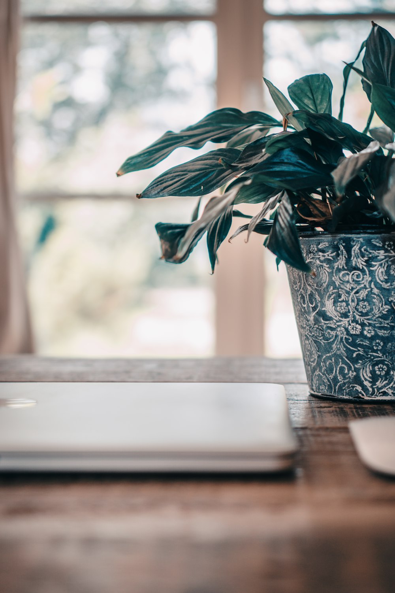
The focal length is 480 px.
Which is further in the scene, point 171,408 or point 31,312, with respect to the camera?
point 31,312

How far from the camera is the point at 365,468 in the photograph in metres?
0.31

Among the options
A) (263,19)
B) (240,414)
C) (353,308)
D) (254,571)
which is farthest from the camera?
(263,19)

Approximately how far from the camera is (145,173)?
2.14 m

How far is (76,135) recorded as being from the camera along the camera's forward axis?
214cm

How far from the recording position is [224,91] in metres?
2.07

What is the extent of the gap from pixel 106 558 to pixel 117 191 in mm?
2056

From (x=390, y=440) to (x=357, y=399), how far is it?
17cm

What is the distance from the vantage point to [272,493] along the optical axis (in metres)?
0.27

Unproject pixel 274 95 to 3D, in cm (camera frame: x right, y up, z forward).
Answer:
(8, 21, 50)

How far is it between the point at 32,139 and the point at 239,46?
3.29 ft

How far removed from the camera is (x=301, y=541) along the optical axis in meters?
0.23

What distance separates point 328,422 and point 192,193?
0.26 metres

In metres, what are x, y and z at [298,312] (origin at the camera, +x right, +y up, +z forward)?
(0.11, -0.02, 0.51)

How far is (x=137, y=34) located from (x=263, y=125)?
1892 millimetres

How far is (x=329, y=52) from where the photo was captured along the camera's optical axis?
2.06 m

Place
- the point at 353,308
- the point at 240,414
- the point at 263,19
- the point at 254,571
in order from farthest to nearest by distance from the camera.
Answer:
the point at 263,19 > the point at 353,308 > the point at 240,414 > the point at 254,571

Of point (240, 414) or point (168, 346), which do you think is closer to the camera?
point (240, 414)

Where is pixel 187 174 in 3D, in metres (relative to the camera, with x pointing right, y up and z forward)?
(-0.01, 0.12, 0.48)

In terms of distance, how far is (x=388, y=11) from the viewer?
2062 mm

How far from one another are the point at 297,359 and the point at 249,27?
71.1 inches

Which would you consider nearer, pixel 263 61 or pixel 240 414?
pixel 240 414

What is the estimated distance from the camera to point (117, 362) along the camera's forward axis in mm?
759
